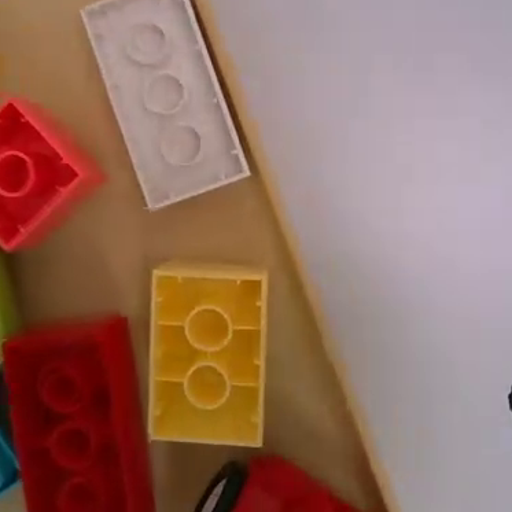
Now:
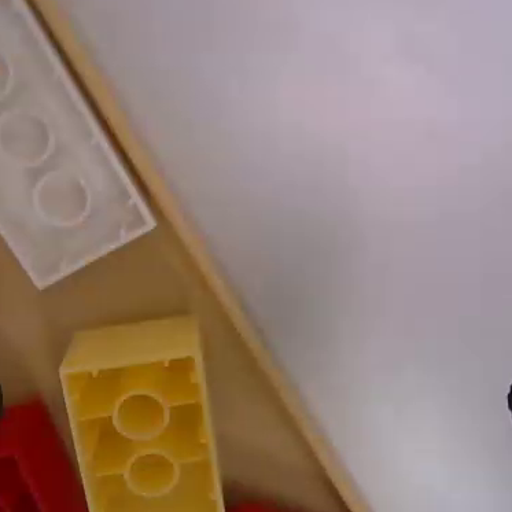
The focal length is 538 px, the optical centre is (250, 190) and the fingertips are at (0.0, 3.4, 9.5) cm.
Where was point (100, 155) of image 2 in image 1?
[218, 112]
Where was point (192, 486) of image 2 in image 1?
[238, 407]
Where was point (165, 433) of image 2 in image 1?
[225, 349]
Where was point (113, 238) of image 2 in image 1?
[214, 179]
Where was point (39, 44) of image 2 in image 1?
[190, 24]
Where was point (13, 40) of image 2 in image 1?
[172, 20]
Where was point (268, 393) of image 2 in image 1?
[319, 355]
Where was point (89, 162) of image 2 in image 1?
[208, 118]
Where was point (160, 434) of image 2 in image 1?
[221, 349]
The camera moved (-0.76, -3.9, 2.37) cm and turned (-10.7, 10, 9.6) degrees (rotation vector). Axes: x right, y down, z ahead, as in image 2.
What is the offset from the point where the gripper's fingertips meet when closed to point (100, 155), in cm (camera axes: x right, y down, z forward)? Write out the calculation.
Same point in image 1: (218, 112)
Lens distortion: small
Corrected for the turn = (218, 112) rotated by (10.7, -10, -9.6) degrees = (96, 17)
Parallax in y = 17 - 155 = -138 px
Pixels from centre = 17 - 190 = -173 px
Depth = (focal length * move down - pixels from centre * move ahead) / parallax = (538 * (-3.9) - (-173) * 2.37) / (-138) = (-2098.2 - (-410.01)) / (-138) = -1688.19 / (-138) = 12.2 cm
Right of the camera = (x - centre x) * depth / focal length = (100 - 250) * 12.2 / 538 = -3.4 cm
Down from the camera = (y - centre y) * depth / focal length = (155 - 190) * 12.2 / 538 = -0.8 cm
From the fingertips = (right, down, depth) - fingertips = (-3.4, -0.8, 12.2) - (0.0, 3.4, 9.5) = (-3.4, -4.2, 2.7) cm
Between the fingers? no
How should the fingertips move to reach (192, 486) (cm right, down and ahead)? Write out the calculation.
Same point in image 1: (238, 407)
Lens distortion: small
Corrected for the turn = (238, 407) rotated by (10.7, -10, -9.6) degrees = (173, 306)
Parallax in y = 306 - 486 = -180 px
Pixels from centre = 306 - 190 = 116 px
Depth = (focal length * move down - pixels from centre * move ahead) / parallax = (538 * (-3.9) - 116 * 2.37) / (-180) = (-2098.2 - 274.92) / (-180) = -2373.12 / (-180) = 13.2 cm
Right of the camera = (x - centre x) * depth / focal length = (192 - 250) * 13.2 / 538 = -1.4 cm
Down from the camera = (y - centre y) * depth / focal length = (486 - 190) * 13.2 / 538 = 7.3 cm
From the fingertips = (right, down, depth) - fingertips = (-1.4, 7.3, 13.2) - (0.0, 3.4, 9.5) = (-1.4, 3.9, 3.7) cm
Between the fingers? no
